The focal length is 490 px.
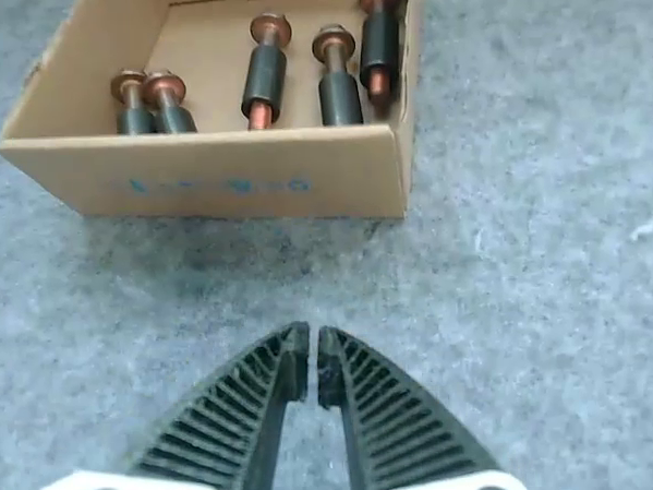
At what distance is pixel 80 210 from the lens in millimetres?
231

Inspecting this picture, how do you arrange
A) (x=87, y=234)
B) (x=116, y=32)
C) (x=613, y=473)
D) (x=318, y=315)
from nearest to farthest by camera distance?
(x=613, y=473) < (x=318, y=315) < (x=87, y=234) < (x=116, y=32)

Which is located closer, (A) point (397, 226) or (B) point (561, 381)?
(B) point (561, 381)

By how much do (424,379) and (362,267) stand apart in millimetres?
49

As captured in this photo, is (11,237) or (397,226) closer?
(397,226)

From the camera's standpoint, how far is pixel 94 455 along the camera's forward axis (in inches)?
7.06

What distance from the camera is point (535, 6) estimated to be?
0.788ft

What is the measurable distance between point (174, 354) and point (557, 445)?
0.14 m

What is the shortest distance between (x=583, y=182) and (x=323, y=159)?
104mm

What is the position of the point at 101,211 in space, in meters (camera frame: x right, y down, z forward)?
(-0.102, -0.015, 0.229)

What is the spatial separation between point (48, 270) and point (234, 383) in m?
0.16

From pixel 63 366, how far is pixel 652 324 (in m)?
0.22

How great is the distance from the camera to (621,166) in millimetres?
189

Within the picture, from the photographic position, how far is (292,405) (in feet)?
0.56

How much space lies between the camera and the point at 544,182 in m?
0.19

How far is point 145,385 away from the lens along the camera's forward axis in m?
0.19

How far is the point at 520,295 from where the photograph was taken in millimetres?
173

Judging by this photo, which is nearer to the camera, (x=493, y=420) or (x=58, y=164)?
(x=493, y=420)

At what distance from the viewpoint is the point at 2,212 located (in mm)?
249

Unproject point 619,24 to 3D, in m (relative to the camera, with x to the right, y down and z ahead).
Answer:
(0.136, -0.103, 0.223)

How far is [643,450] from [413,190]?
4.69 inches

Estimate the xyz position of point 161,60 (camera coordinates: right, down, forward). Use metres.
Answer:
(-0.091, -0.102, 0.278)

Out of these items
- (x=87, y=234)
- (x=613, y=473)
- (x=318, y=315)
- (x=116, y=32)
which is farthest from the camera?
(x=116, y=32)
